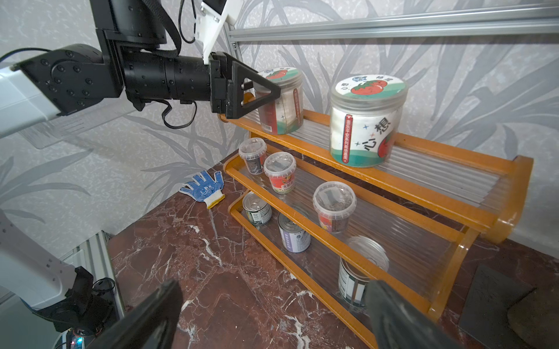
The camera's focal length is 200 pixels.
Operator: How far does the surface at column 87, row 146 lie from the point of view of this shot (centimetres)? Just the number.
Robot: 59.5
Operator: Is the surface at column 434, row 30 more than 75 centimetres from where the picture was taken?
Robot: no
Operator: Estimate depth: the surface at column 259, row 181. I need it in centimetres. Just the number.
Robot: 49.0
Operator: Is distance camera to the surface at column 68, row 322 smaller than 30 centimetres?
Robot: no
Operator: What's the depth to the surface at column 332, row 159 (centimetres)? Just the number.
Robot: 28.1
